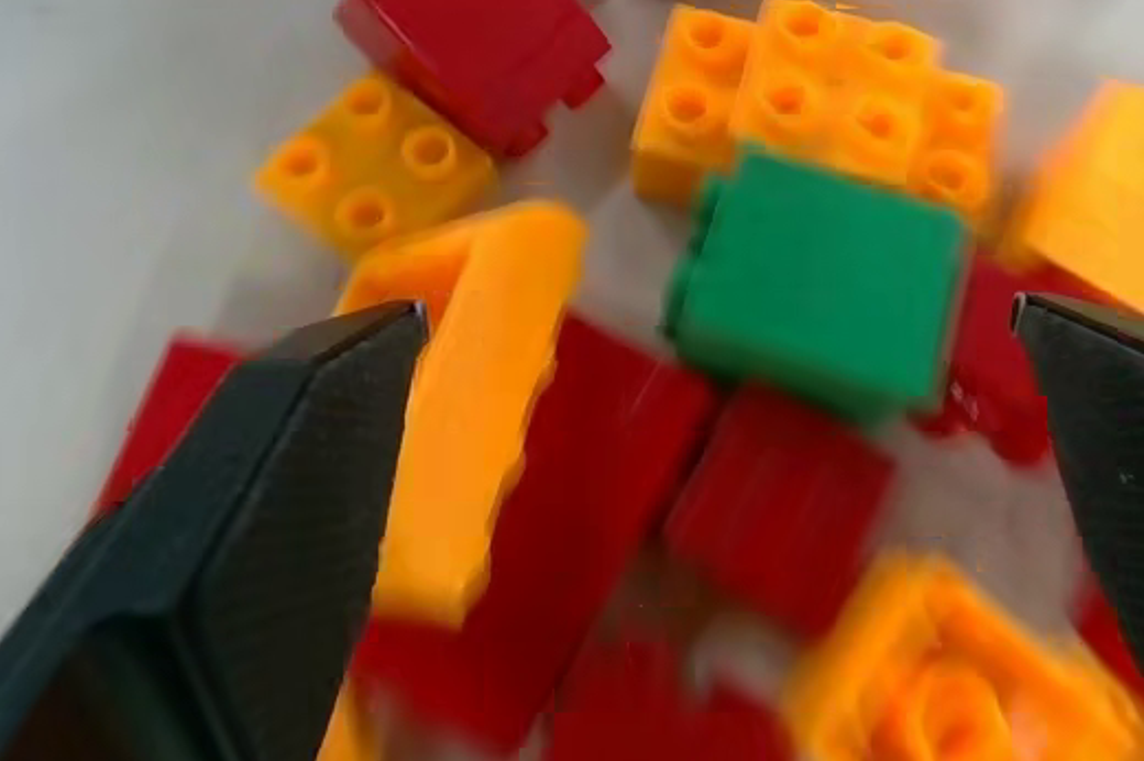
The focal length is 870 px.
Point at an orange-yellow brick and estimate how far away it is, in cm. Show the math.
Position in the image: (379, 168)
Edges: (323, 239), (427, 111)
Apparent size = sqrt((427 - 323)**2 + (239 - 111)**2) = 165 px
Real size ~ 2.9 cm
Depth = focal length * real size / apparent size = 870 * 2.9 / 165 = 15.3 cm
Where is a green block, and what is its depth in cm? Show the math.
Position in the image: (815, 287)
Edges: (690, 249), (949, 329)
Apparent size = sqrt((949 - 690)**2 + (329 - 249)**2) = 271 px
Real size ~ 4.1 cm
Depth = focal length * real size / apparent size = 870 * 4.1 / 271 = 13.2 cm
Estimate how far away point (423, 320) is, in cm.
9.9
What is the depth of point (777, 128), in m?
0.149
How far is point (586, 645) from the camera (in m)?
0.119
